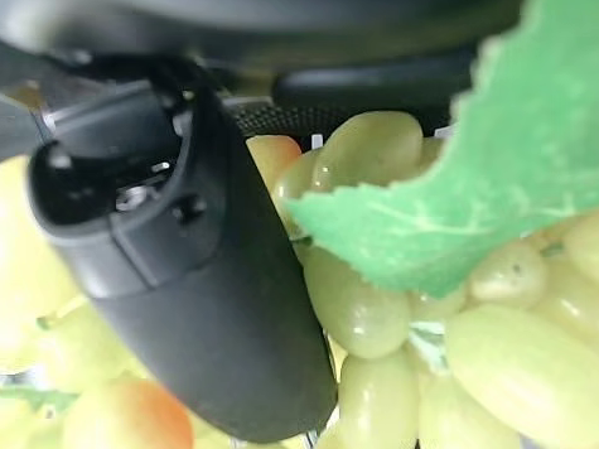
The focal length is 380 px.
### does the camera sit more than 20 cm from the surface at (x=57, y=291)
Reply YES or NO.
NO

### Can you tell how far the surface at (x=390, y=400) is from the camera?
The camera is 9.2 cm from the surface at (x=390, y=400).

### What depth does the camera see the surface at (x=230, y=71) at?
It's 5.8 cm away.

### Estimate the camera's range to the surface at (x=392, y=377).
Estimated at 9.2 cm.

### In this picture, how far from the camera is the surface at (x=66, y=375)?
About 8.1 cm from the camera.

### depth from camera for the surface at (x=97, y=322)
Close to 8.1 cm.

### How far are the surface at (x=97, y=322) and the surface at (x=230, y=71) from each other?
They're about 6.0 cm apart.

